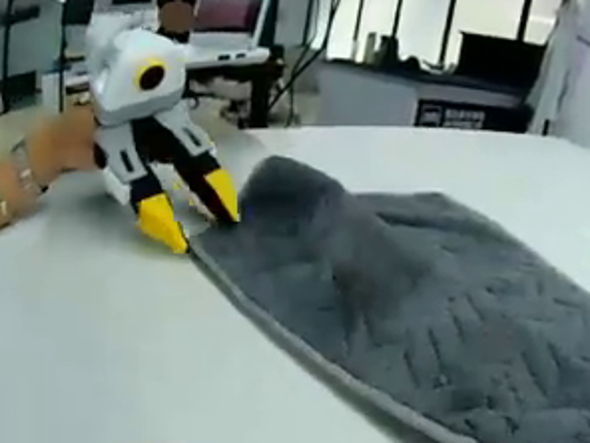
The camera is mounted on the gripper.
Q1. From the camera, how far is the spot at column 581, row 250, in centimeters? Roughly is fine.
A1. 33

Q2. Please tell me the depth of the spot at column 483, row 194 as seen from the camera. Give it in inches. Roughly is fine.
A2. 18

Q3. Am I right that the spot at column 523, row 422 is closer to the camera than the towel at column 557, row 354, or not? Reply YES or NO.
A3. YES

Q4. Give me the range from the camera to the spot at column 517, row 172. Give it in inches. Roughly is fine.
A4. 22

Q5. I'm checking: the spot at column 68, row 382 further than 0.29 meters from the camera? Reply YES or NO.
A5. NO

